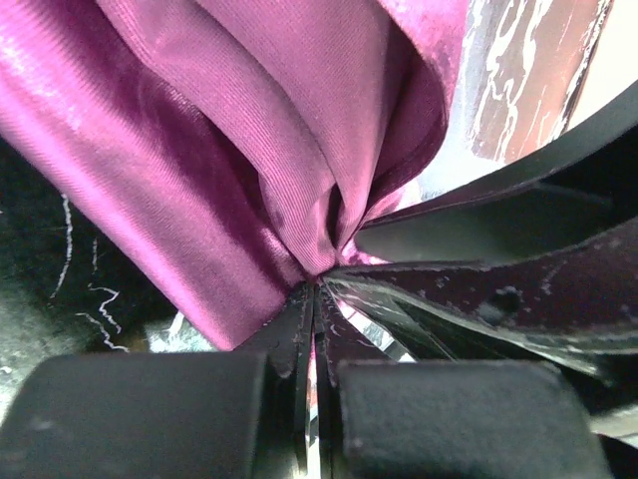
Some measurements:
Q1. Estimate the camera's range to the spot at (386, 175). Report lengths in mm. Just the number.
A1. 134

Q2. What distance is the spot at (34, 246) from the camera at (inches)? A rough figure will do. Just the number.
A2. 3

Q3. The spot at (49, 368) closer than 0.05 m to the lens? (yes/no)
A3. Yes

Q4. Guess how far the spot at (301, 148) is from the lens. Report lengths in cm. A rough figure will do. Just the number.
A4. 10

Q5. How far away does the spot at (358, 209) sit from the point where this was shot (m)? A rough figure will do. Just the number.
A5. 0.12

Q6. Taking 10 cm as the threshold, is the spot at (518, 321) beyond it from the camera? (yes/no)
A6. No

